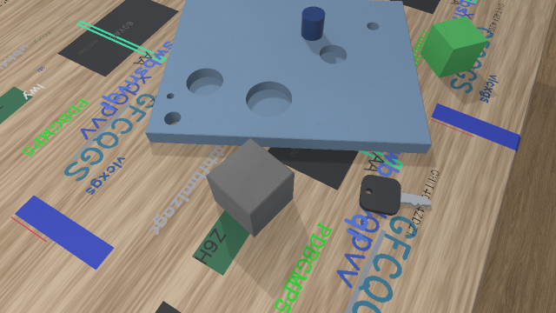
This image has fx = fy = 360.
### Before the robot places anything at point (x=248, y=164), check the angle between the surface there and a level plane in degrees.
0 deg

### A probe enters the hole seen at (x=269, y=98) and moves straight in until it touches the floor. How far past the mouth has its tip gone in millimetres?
9 millimetres

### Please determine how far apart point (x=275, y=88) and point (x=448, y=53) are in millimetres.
127 millimetres

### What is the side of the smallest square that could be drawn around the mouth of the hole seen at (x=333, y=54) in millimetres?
21 millimetres

